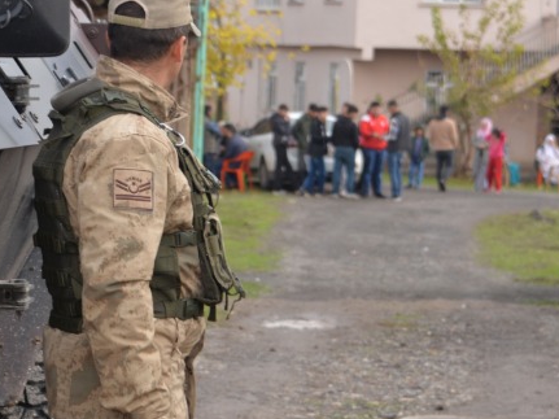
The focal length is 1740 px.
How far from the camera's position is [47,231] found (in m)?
4.15

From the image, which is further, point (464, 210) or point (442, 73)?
point (442, 73)

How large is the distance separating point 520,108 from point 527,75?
219 cm

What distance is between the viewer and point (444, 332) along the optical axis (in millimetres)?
12238

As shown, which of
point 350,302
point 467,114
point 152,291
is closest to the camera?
point 152,291

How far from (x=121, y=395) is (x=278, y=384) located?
19.1ft

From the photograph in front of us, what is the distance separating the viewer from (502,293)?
15.4 meters

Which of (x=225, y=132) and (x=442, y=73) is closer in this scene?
(x=225, y=132)

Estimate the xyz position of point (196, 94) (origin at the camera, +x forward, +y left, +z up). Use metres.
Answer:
(15.92, 0.76, 1.06)

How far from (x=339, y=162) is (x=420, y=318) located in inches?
527

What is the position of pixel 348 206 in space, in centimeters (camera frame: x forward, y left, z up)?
(2474, -98, 4)

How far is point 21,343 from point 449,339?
654 centimetres

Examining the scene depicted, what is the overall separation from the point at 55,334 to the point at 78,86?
1.97 ft

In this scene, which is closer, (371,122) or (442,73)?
(371,122)

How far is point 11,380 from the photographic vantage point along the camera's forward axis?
222 inches

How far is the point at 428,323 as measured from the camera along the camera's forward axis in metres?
12.7

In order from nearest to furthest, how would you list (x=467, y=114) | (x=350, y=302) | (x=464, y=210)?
1. (x=350, y=302)
2. (x=464, y=210)
3. (x=467, y=114)

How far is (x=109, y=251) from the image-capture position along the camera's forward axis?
12.6 ft

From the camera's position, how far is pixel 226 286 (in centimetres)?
421

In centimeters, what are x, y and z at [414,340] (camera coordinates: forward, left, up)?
(1178, -91, -88)

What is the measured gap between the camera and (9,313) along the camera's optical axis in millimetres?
5741

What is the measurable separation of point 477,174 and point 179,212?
27679 mm

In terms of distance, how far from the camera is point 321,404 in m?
9.09
